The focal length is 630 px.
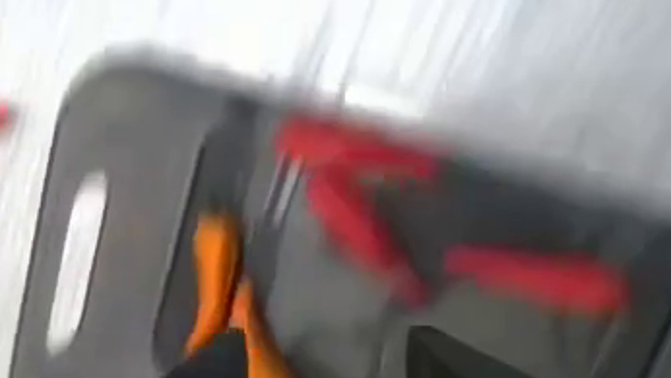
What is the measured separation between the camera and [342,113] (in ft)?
0.743

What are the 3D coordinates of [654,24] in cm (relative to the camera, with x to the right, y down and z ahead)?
(9.7, -5.0, 20.9)

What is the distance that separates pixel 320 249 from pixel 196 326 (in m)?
0.058

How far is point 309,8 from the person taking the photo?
0.226 m

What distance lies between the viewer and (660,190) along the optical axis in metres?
0.212

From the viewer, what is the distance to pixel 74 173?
9.70 inches

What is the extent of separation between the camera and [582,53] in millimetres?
213

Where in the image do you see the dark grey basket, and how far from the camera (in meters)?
[74, 268], 0.250 meters

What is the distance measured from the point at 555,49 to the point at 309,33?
3.18 inches

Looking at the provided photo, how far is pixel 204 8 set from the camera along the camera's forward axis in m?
0.232

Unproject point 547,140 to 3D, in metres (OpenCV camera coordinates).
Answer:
(0.068, -0.015, 0.216)

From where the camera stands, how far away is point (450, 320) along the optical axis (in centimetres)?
22.6

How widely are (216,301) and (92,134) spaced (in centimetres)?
8.3

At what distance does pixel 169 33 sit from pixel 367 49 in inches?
2.91

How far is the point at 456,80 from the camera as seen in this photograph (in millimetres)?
220
